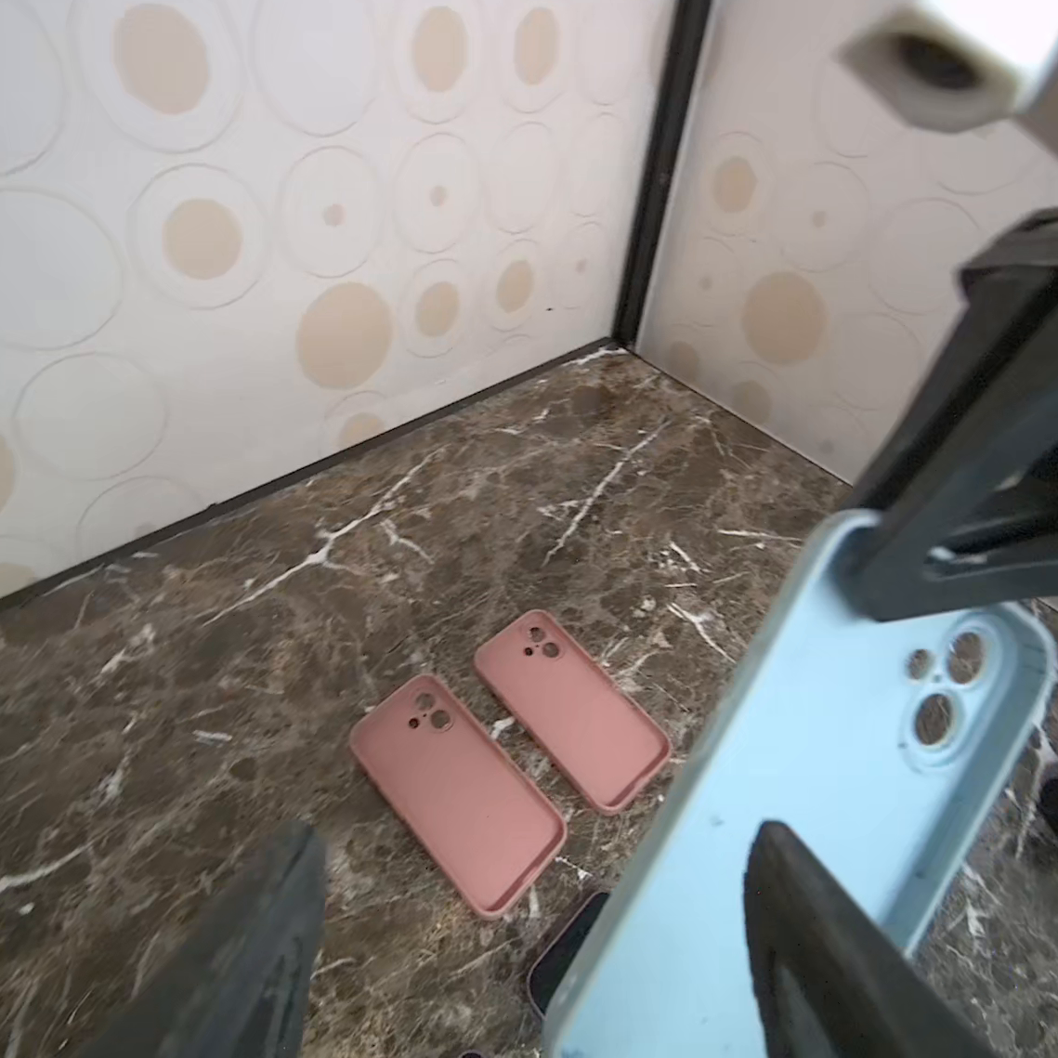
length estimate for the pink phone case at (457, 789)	150 millimetres
